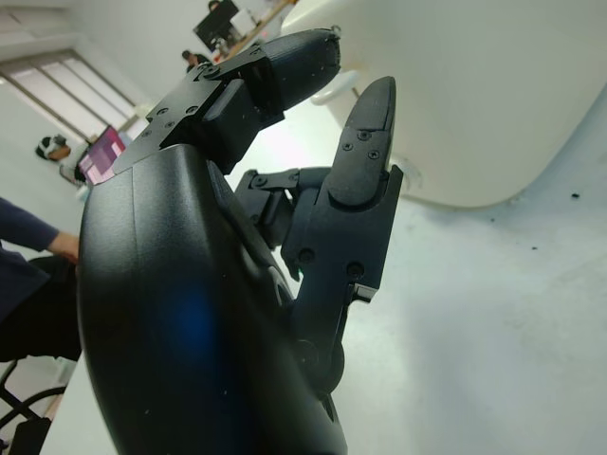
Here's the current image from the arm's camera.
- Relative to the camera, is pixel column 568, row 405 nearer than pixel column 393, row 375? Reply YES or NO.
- YES
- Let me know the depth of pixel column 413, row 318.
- Approx. 16.4cm
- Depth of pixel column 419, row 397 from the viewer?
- Approx. 13.9cm
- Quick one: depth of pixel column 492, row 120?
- Approx. 14.1cm
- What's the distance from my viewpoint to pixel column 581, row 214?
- Approx. 14.4cm
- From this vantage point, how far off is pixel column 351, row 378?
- Approx. 16.5cm
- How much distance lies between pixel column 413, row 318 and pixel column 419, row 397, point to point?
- Approx. 4.1cm
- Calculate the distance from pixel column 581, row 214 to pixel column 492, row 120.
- Approx. 6.9cm
